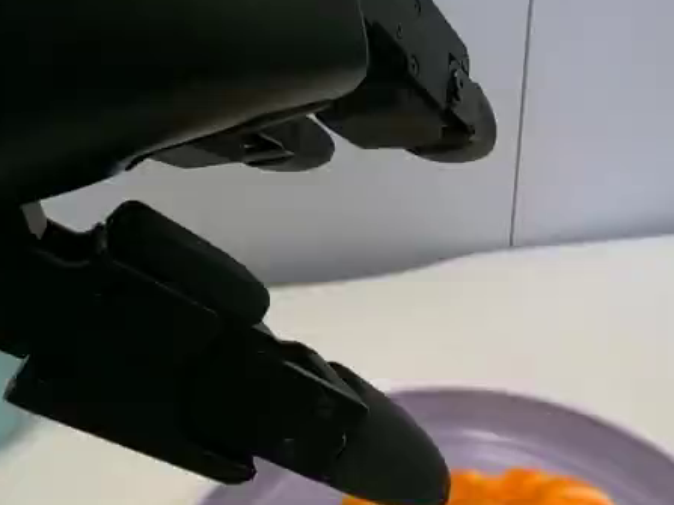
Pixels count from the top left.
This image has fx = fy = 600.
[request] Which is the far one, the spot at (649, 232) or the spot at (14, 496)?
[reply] The spot at (649, 232) is deeper.
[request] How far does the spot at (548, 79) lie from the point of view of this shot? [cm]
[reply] It's about 42.8 cm away.
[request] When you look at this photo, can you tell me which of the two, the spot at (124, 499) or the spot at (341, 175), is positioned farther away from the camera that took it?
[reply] The spot at (341, 175), it's more distant.
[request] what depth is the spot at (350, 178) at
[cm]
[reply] About 45.2 cm from the camera.
